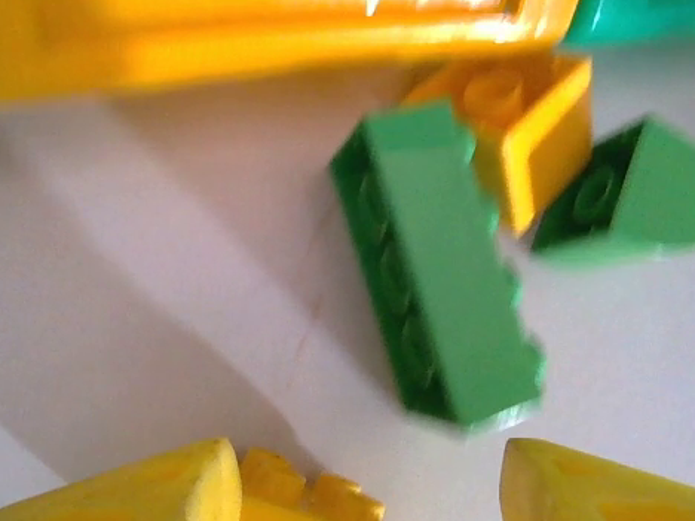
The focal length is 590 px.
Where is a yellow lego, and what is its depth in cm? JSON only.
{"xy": [523, 104], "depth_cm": 13.3}
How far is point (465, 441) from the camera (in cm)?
14.0
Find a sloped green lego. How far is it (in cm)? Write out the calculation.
Location: (467, 364)
Opposite edges: (390, 111), (485, 422)
Size in the image = √((485 − 390)² + (422 − 111)²) = 325 px
Real size ≈ 6.2 cm
Distance from the camera = focal length × real size ÷ size in the image = 590 × 6.2 ÷ 325 = 11.3 cm
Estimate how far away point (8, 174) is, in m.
0.12
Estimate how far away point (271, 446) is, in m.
0.13
